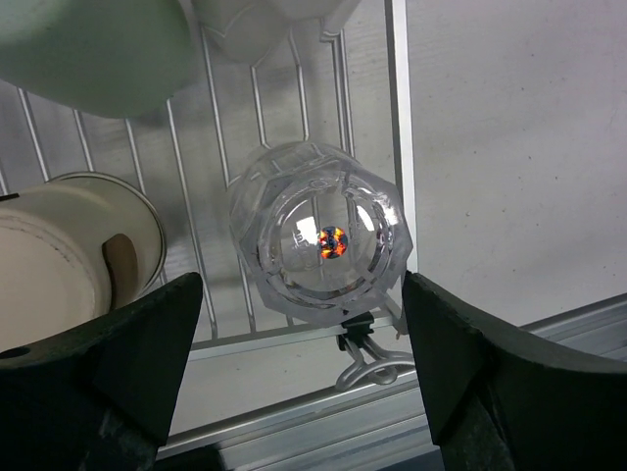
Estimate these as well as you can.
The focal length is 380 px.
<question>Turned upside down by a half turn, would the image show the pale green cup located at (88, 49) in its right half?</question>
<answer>Yes</answer>
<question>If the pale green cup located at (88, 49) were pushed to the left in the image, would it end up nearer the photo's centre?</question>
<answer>No</answer>
